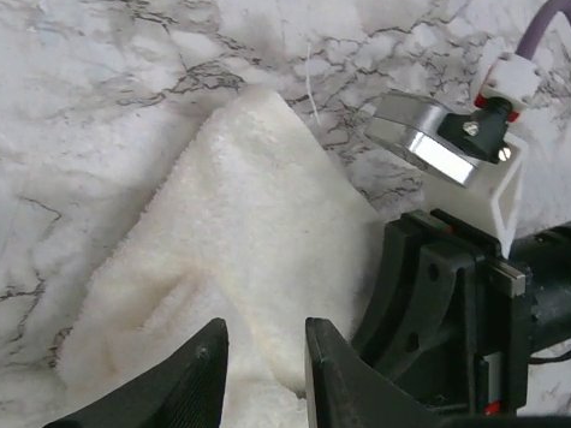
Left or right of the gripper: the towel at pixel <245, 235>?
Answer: Looks like left.
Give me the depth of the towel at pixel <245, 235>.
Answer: It's roughly 8.8 inches from the lens.
